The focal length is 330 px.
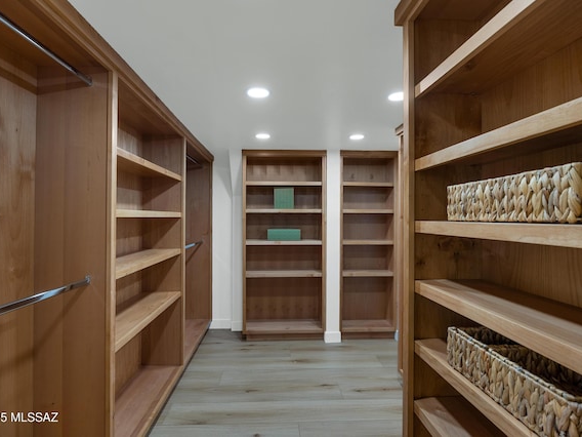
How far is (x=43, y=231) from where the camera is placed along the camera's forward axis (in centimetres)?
155

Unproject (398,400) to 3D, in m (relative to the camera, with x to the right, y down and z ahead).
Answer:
(0.81, 1.38, 2.51)

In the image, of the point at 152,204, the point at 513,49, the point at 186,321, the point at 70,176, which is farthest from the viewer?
the point at 186,321

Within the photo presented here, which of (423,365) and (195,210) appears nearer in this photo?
(423,365)

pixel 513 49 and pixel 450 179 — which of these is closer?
pixel 513 49

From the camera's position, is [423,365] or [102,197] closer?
[423,365]

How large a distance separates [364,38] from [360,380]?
2.60 metres

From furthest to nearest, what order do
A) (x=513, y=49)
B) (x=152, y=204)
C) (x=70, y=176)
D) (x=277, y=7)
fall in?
(x=152, y=204)
(x=70, y=176)
(x=277, y=7)
(x=513, y=49)

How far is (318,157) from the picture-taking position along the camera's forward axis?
3.88 meters

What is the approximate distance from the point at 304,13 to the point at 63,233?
1.42m

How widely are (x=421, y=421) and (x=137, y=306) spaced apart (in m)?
2.02

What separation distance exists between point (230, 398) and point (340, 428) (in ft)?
2.87

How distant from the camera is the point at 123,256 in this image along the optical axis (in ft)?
7.98

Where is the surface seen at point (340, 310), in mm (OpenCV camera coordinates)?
(565, 1039, 3762)

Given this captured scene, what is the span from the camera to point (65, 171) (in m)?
1.57

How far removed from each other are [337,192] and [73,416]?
116 inches

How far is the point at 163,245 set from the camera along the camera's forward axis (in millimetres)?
2843

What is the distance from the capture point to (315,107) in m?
2.26

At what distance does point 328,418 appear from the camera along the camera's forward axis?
90.4 inches

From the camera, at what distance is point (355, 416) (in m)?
2.31

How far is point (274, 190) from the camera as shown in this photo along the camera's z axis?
3.99m

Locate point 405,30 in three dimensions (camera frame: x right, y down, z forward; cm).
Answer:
(42, -70, 122)

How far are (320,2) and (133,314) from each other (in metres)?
2.10
